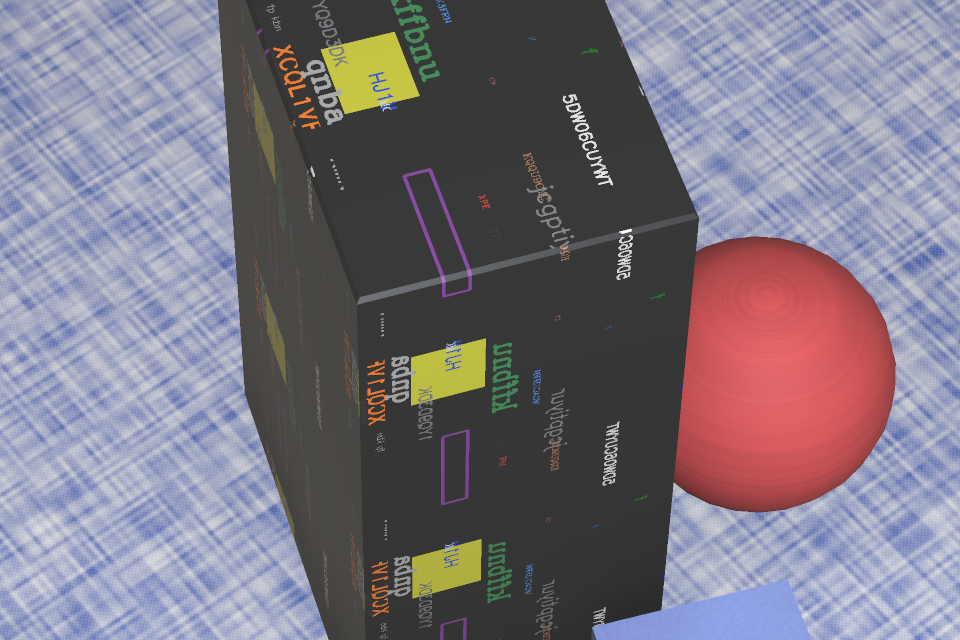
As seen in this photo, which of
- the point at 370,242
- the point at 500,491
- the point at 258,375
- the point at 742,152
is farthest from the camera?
the point at 742,152

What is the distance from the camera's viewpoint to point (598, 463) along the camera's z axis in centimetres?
72.1

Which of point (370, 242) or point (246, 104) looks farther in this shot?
point (246, 104)

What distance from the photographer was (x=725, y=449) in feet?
2.570

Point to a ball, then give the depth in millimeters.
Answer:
(779, 376), 778 millimeters

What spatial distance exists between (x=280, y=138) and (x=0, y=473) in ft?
0.526

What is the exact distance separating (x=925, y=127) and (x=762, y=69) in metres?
0.040

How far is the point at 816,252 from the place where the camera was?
31.49 inches

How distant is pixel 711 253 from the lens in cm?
79.7

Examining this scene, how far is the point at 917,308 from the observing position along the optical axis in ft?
2.791

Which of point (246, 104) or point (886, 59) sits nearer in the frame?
point (246, 104)

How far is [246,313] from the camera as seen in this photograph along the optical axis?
79.9cm

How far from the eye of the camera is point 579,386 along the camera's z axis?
698 millimetres

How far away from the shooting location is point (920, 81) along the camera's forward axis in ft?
2.909

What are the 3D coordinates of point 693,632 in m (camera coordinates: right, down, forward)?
(0.041, 0.061, 0.758)

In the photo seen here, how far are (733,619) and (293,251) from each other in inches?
4.69

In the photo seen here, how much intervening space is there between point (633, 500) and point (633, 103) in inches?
3.60

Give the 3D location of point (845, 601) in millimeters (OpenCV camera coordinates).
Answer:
(76, 58, 808)
